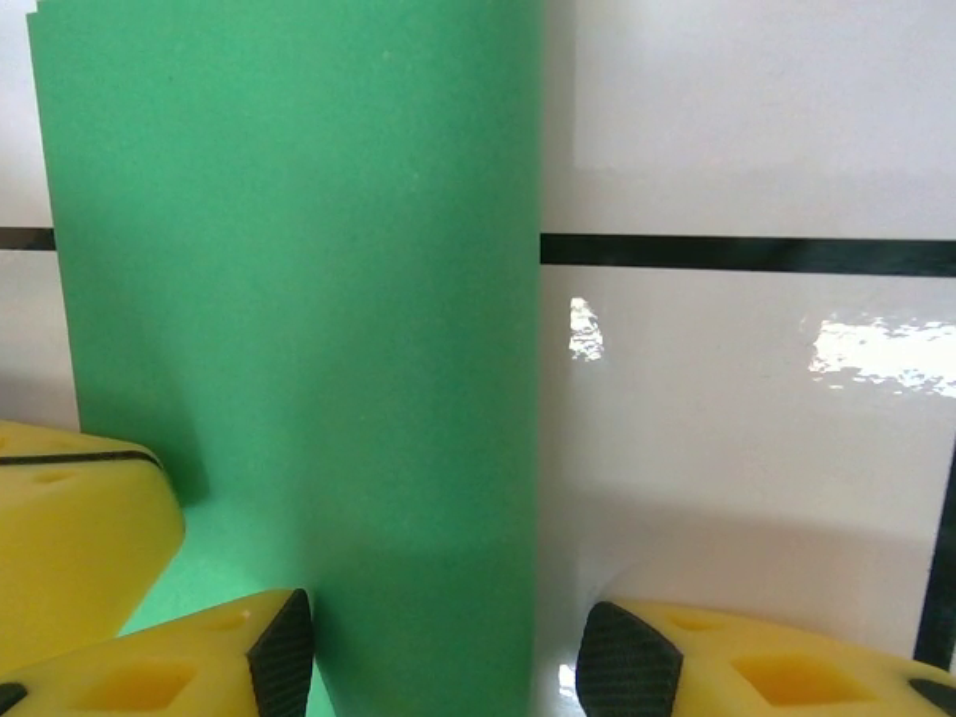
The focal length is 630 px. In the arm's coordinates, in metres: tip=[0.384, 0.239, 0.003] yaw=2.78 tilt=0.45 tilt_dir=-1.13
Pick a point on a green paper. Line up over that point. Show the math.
Green paper: at (295, 181)
Where the gripper would land: (462, 618)
Offset right in the picture ≈ -0.018 m
Offset up in the picture ≈ 0.062 m
Picture right, in the arm's axes = (cos(yaw), sin(yaw)) = (cos(2.78), sin(2.78)) = (-0.935, 0.354)
Picture up, in the arm's axes = (-sin(yaw), cos(yaw)) = (-0.354, -0.935)
Move = offset right × picture right + offset up × picture up = -0.018 × (-0.935, 0.354) + 0.062 × (-0.354, -0.935) = (-0.005, -0.064) m
Goal = tip + move = (0.384, 0.239) + (-0.005, -0.064) = (0.379, 0.175) m
Length of the move = √((-0.005)² + (-0.064)²) = 0.064 m
Lined up to begin with (within 0.02 m)? 0.064 ≥ 0.02, so no
